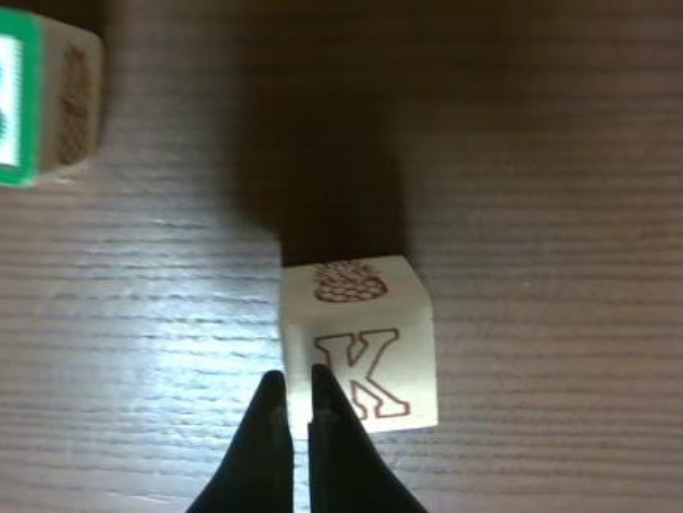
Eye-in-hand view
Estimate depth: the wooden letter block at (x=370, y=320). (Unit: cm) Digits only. 10.2
